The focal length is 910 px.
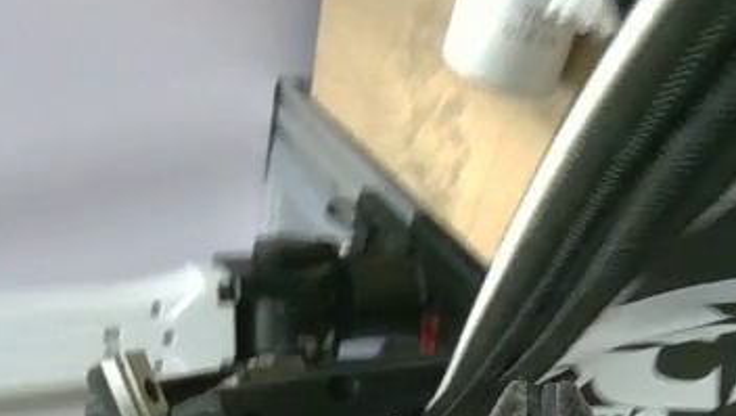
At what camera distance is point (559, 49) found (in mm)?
469

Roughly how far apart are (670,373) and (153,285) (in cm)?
35.8

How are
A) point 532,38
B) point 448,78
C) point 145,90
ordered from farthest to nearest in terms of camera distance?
point 145,90 > point 448,78 > point 532,38

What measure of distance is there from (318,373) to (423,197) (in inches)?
17.12

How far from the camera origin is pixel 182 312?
54.9cm

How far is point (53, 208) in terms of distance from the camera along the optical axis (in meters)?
0.841

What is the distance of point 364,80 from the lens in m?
0.729

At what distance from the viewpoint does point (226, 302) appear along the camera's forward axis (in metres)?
0.557

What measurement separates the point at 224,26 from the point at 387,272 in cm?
30.9

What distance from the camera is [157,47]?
2.662 ft

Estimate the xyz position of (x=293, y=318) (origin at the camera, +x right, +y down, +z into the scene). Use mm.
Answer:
(-43, 68, 569)

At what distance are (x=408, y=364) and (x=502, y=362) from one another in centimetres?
4.7

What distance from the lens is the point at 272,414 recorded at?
213mm

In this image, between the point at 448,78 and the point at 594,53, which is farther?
the point at 448,78

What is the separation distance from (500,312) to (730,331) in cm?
11.1

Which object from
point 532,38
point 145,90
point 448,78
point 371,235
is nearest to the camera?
point 532,38

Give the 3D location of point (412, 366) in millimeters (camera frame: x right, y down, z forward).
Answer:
(12, 43, 245)

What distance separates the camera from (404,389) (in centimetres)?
24.1

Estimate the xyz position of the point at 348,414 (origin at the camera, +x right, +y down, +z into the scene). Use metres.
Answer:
(-0.005, 0.052, 0.229)

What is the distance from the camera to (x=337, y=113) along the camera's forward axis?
77.6 centimetres

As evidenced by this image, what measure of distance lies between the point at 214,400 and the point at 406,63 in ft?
1.610

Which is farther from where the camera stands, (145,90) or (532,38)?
(145,90)
